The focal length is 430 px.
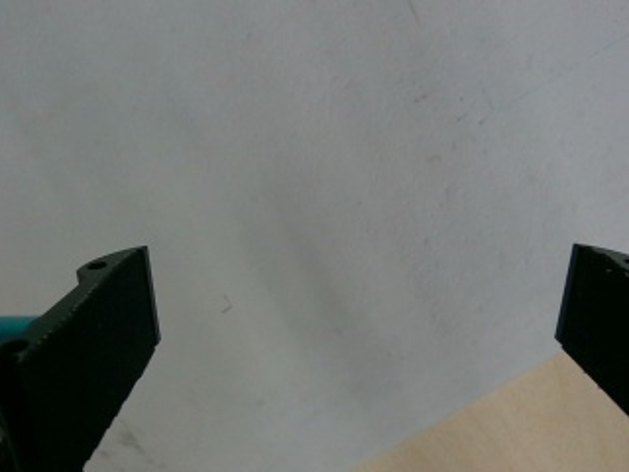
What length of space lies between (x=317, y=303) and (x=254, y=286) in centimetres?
3.0

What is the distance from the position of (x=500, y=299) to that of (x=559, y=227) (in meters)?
0.044

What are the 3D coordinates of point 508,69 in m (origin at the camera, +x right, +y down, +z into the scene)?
(0.087, -0.074, 0.191)

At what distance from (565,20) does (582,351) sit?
165 mm

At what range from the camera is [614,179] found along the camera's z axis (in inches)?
7.92

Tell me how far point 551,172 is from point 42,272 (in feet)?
0.770

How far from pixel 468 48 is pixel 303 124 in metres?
0.081

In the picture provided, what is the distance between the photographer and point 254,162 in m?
0.187

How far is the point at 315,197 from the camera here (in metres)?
0.191

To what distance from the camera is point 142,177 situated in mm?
184

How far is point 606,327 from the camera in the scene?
0.277ft

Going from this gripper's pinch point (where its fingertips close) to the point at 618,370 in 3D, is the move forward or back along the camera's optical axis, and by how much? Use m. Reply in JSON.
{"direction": "back", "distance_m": 0.031}

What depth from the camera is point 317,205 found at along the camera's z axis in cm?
19.2

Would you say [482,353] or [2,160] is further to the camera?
[482,353]

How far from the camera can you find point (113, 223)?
18.6 cm

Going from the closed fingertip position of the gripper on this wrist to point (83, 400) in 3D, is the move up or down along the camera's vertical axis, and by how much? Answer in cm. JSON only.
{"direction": "down", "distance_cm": 2.1}

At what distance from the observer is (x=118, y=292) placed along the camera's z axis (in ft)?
0.277

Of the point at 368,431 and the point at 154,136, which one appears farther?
the point at 368,431

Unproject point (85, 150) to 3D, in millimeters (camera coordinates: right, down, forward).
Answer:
(-98, -37, 181)

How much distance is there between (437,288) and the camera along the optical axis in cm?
20.1

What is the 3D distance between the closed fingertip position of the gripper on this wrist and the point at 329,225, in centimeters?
8.2

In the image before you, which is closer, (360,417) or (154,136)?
(154,136)

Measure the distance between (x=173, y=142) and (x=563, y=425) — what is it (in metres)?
0.246

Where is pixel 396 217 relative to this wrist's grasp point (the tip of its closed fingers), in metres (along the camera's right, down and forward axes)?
(0.029, -0.015, 0.083)

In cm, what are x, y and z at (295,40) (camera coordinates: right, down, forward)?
(-0.8, -8.4, 18.2)
